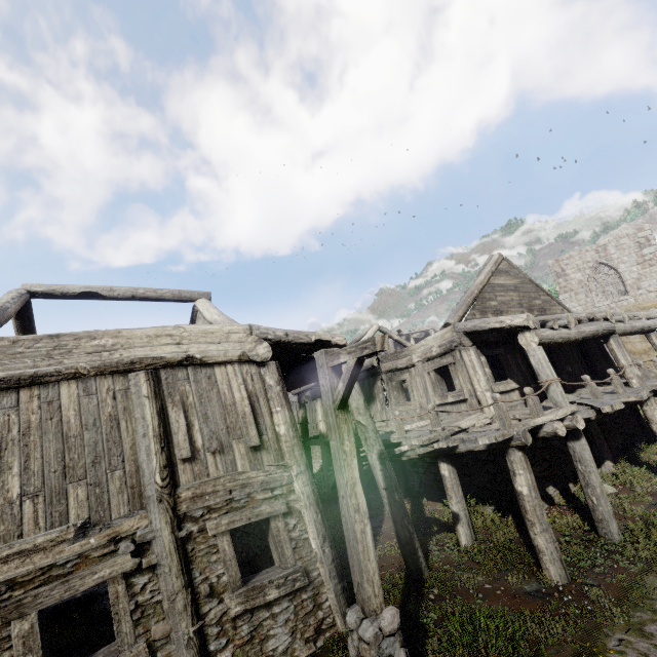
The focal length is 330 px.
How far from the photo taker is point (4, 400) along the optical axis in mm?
4797

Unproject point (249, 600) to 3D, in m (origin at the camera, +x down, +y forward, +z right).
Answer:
(4.38, 5.30, -1.27)

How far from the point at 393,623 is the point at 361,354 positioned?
138 inches

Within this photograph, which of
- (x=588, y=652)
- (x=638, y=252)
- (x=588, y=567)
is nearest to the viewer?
(x=588, y=652)

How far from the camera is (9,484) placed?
4477 millimetres

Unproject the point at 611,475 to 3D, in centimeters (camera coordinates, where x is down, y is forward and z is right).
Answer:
(491, 1095, 943)

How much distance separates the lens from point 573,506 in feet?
30.8

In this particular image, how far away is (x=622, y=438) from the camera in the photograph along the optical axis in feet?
43.4

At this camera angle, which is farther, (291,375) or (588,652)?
(291,375)

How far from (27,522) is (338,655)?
16.8 ft

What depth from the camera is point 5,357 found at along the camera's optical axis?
4.96 m

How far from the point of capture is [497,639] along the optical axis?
4.76 metres

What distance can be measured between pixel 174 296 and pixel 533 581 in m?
11.9

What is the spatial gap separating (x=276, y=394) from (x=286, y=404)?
30 cm

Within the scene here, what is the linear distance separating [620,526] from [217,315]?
11.4 metres

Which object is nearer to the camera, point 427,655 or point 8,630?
point 8,630

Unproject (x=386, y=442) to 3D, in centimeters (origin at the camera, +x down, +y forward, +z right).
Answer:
(353, 1013, 179)

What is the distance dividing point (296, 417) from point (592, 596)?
80.7 ft

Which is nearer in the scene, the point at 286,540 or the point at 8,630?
the point at 8,630

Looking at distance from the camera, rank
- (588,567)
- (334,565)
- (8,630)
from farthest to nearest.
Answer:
(588,567) > (334,565) > (8,630)

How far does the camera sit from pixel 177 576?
4.91 meters

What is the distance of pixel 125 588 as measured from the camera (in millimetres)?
4641

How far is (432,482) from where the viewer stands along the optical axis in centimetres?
1209
